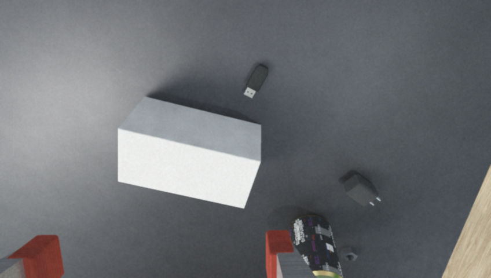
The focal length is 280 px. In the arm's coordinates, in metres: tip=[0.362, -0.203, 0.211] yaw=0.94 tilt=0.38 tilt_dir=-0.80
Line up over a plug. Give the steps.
Plug: pixel (256, 80)
Spot straight below the gripper: (231, 48)
Offset right in the picture: about 0.031 m
Offset up in the picture: about -0.037 m
Picture right, in the arm's axes = (cos(yaw), sin(yaw)) = (cos(0.94), sin(0.94)) = (0.590, 0.808)
Picture up, in the arm's axes = (-sin(yaw), cos(yaw)) = (-0.808, 0.590)
Move = offset right * picture right + offset up * picture up = 0.031 * (0.590, 0.808) + (-0.037) * (-0.808, 0.590) = (0.048, 0.003) m
New position = tip + move = (0.362, -0.203) + (0.048, 0.003) = (0.410, -0.200) m
Distance to move = sqrt(0.048^2 + 0.003^2) = 0.048 m
Already lined up (within 0.02 m)? 0.048 >= 0.02, so no
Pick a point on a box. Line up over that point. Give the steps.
Box: pixel (189, 152)
Spot straight below the gripper: (231, 48)
Offset right in the picture: about -0.044 m
Offset up in the picture: about -0.095 m
Picture right, in the arm's axes = (cos(yaw), sin(yaw)) = (cos(0.94), sin(0.94)) = (0.590, 0.808)
Picture up, in the arm's axes = (-sin(yaw), cos(yaw)) = (-0.808, 0.590)
Move = offset right * picture right + offset up * picture up = -0.044 * (0.590, 0.808) + (-0.095) * (-0.808, 0.590) = (0.051, -0.092) m
New position = tip + move = (0.362, -0.203) + (0.051, -0.092) = (0.413, -0.295) m
Distance to move = sqrt(0.051^2 + (-0.092)^2) = 0.105 m
Already lined up (within 0.02 m)? 0.105 >= 0.02, so no
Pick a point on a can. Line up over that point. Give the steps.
Can: pixel (316, 245)
Spot straight below the gripper: (231, 48)
Offset right in the picture: about 0.128 m
Offset up in the picture: about -0.280 m
Picture right, in the arm's axes = (cos(yaw), sin(yaw)) = (cos(0.94), sin(0.94)) = (0.590, 0.808)
Picture up, in the arm's axes = (-sin(yaw), cos(yaw)) = (-0.808, 0.590)
Move = offset right * picture right + offset up * picture up = 0.128 * (0.590, 0.808) + (-0.280) * (-0.808, 0.590) = (0.302, -0.062) m
New position = tip + move = (0.362, -0.203) + (0.302, -0.062) = (0.664, -0.265) m
Distance to move = sqrt(0.302^2 + (-0.062)^2) = 0.308 m
Already lined up (within 0.02 m)? 0.308 >= 0.02, so no
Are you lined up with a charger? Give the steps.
Charger: pixel (361, 190)
Spot straight below the gripper: (231, 48)
Offset right in the picture: about 0.188 m
Offset up in the picture: about -0.198 m
Picture right, in the arm's axes = (cos(yaw), sin(yaw)) = (cos(0.94), sin(0.94)) = (0.590, 0.808)
Picture up, in the arm's axes = (-sin(yaw), cos(yaw)) = (-0.808, 0.590)
Move = offset right * picture right + offset up * picture up = 0.188 * (0.590, 0.808) + (-0.198) * (-0.808, 0.590) = (0.271, 0.035) m
New position = tip + move = (0.362, -0.203) + (0.271, 0.035) = (0.633, -0.168) m
Distance to move = sqrt(0.271^2 + 0.035^2) = 0.273 m
Lined up (within 0.02 m)? 0.273 >= 0.02, so no
